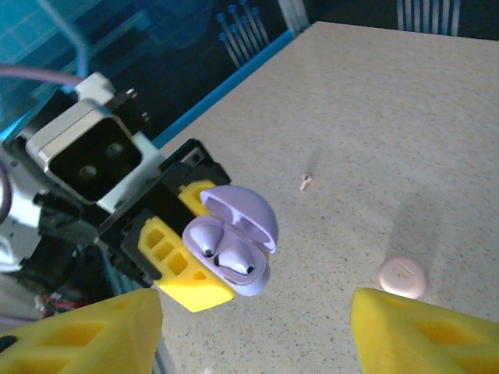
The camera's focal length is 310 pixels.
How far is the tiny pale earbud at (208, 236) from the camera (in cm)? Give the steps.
True size ≈ 1.4 cm
Endpoints: (197, 245), (221, 227)
Apparent size = √((221 − 197)² + (245 − 227)²) = 30 px
Distance from the camera = focal length × true size / apparent size = 310 × 1.4 / 30 = 14.5 cm
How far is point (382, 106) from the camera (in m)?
0.519
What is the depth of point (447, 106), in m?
0.461
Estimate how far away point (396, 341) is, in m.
0.065
